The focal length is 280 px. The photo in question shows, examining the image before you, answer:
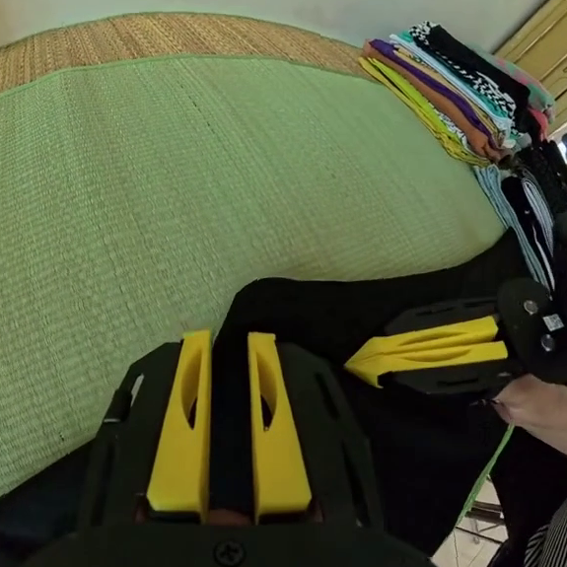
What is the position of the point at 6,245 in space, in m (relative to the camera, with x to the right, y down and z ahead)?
(-0.235, -0.050, 0.165)

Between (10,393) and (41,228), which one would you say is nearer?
(10,393)

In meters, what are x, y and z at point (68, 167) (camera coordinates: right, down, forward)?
(-0.205, -0.132, 0.217)

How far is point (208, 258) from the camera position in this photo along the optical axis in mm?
238

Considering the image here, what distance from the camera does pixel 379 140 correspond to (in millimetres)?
460

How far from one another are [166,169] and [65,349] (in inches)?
7.79

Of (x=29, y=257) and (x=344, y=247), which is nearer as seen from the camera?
(x=29, y=257)

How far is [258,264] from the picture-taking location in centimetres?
25.5

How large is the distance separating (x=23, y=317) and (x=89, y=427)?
10.5 centimetres

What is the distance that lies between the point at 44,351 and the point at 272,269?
0.676 feet

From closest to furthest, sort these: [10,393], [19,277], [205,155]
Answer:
1. [10,393]
2. [19,277]
3. [205,155]

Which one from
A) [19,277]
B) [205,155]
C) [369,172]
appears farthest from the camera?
[369,172]

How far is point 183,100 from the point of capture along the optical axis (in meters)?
0.32

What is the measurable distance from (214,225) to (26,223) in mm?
178

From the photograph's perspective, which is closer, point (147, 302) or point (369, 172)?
point (147, 302)

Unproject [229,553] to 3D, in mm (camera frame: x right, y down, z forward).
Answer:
(-8, 53, 37)

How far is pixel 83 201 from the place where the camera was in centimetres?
21.0

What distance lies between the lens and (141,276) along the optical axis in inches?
8.15

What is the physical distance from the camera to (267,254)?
10.38 inches

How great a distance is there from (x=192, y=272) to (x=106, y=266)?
0.07 m

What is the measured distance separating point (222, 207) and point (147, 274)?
100 millimetres

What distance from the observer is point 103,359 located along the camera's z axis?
0.556 feet

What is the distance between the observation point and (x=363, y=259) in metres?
0.31
